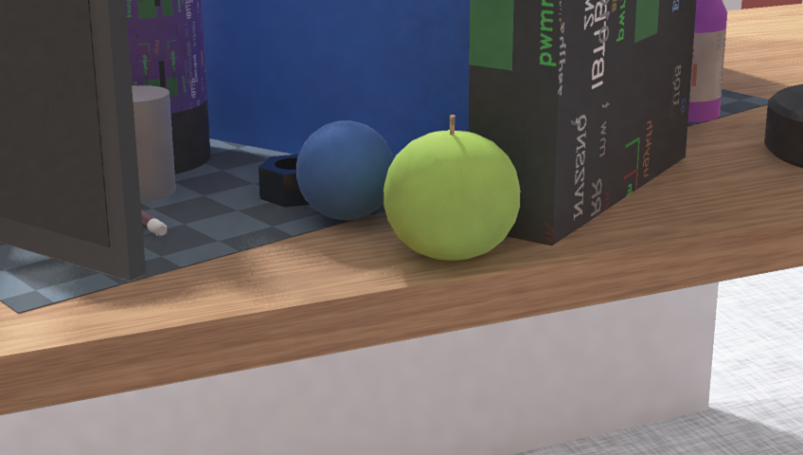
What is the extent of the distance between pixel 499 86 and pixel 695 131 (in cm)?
27.6

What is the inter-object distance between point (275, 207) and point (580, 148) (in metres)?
0.186

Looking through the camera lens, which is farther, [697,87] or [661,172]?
[697,87]

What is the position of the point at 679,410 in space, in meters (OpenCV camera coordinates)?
(0.390, 0.257, 1.871)

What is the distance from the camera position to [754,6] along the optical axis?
11.699 ft

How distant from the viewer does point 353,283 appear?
0.681 meters

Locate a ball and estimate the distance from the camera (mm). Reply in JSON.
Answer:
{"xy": [344, 170], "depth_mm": 736}

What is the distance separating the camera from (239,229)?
0.755 meters

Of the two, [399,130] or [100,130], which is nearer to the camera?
[100,130]

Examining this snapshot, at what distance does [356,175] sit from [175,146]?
0.164 meters

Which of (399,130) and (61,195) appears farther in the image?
(399,130)

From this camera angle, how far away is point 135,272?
0.483m

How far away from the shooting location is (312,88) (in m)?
0.869

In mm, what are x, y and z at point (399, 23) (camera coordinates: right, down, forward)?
(-1, -125, 818)

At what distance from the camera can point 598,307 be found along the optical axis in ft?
5.765

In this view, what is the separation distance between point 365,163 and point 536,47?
0.115 metres

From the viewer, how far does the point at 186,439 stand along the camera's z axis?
1574mm

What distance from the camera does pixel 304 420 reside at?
163.1 cm
